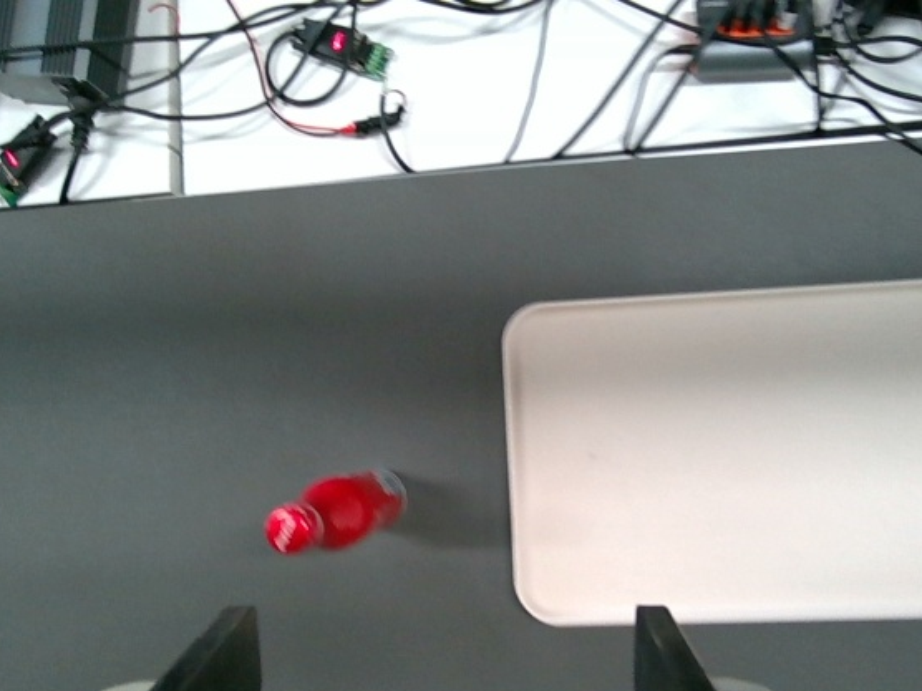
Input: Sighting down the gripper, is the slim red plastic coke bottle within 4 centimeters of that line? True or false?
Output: False
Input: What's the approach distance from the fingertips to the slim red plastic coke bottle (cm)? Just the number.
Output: 27.0
